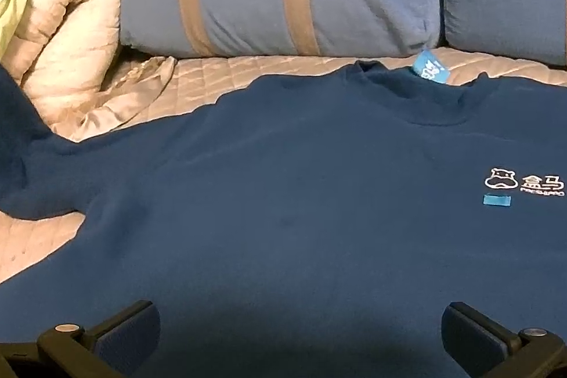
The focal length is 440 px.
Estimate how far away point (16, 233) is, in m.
0.424
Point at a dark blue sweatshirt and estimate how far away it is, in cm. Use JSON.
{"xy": [336, 213], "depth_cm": 30.2}
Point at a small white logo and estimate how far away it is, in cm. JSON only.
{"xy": [525, 185], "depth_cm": 29.2}
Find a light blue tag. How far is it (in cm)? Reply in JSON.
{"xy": [429, 67], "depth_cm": 41.4}
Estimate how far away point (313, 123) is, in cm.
40.0
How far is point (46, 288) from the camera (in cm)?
25.5
